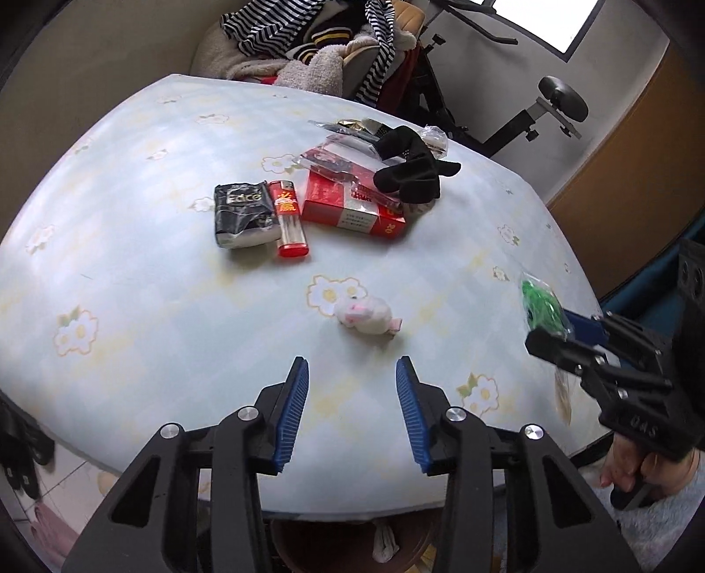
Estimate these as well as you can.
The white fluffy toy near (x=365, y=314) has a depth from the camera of 16.5 cm.
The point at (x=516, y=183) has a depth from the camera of 47.7 cm.
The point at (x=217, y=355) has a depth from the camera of 14.5 cm.
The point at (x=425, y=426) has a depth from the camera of 7.4 cm.
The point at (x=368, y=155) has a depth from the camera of 26.2 cm.
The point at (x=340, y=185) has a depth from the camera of 22.2 cm.
